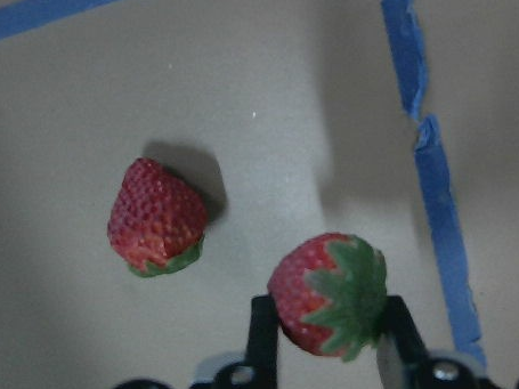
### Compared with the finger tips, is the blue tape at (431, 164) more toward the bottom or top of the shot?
top

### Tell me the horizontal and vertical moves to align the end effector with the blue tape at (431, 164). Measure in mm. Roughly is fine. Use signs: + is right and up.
+33, +49

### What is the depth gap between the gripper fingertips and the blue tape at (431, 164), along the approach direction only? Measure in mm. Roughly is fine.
12

